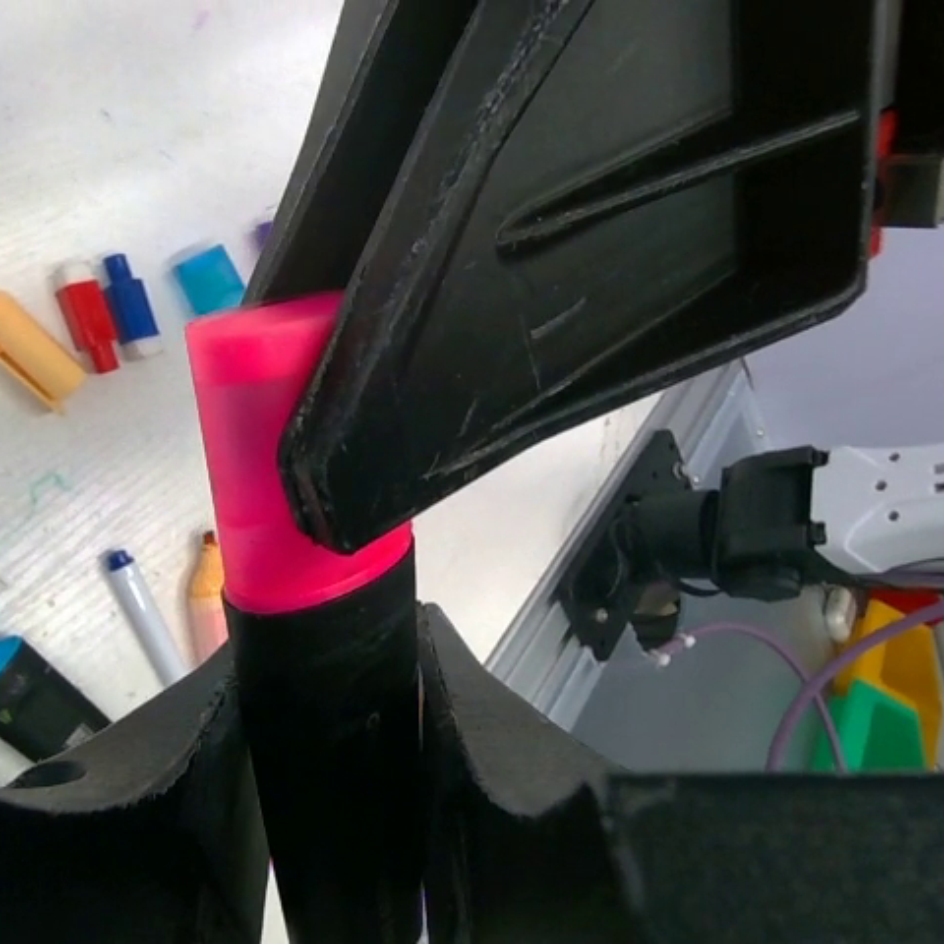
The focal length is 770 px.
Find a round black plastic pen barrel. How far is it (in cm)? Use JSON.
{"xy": [337, 785], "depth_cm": 10.1}
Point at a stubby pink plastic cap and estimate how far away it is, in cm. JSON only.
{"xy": [272, 451], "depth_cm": 8.5}
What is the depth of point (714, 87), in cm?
9.5
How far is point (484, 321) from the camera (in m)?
0.086
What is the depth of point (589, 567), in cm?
51.2
